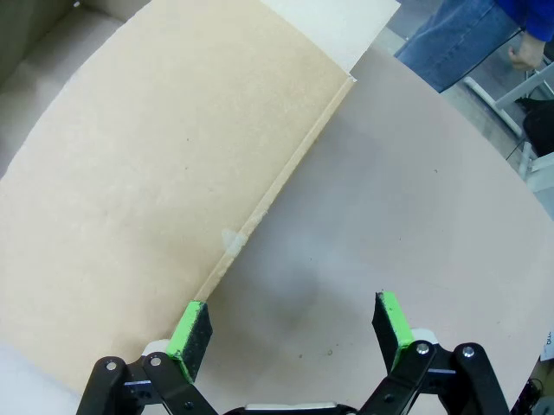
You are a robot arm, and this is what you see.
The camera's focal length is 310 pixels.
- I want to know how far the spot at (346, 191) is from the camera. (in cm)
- 28.0 centimetres
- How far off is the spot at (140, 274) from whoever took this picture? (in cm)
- 13.8 centimetres
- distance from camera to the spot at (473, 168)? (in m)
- 0.306 metres
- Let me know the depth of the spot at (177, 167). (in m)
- 0.144 metres
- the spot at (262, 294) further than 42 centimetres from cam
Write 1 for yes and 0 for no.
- 0
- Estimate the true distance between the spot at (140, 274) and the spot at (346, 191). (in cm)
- 19.7 centimetres
